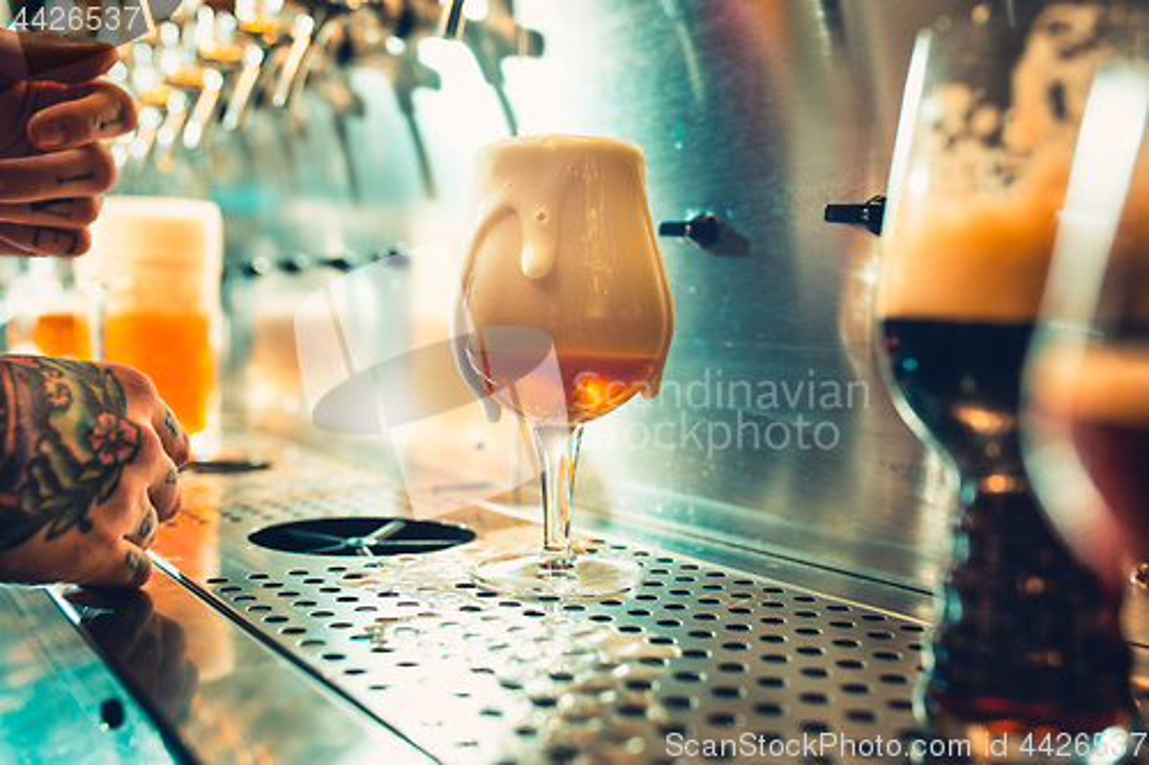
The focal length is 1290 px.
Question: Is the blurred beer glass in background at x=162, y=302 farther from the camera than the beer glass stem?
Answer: yes

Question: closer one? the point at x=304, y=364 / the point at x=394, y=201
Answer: the point at x=394, y=201

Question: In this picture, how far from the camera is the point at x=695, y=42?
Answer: 54.2 cm

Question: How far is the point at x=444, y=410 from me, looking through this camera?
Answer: 71.6 cm

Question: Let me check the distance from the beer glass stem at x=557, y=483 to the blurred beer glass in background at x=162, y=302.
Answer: 37.7 cm

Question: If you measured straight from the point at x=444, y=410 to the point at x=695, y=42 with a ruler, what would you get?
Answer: 26.6 cm

